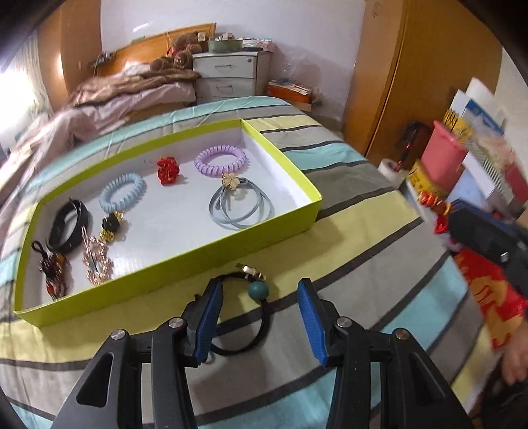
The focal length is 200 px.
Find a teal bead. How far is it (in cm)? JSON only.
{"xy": [257, 289], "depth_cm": 11.7}
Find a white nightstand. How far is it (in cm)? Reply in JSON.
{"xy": [233, 75], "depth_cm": 89.3}
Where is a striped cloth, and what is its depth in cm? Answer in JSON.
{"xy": [369, 255], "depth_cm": 14.8}
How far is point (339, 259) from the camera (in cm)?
14.5
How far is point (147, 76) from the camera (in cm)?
82.0
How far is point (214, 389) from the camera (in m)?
0.09
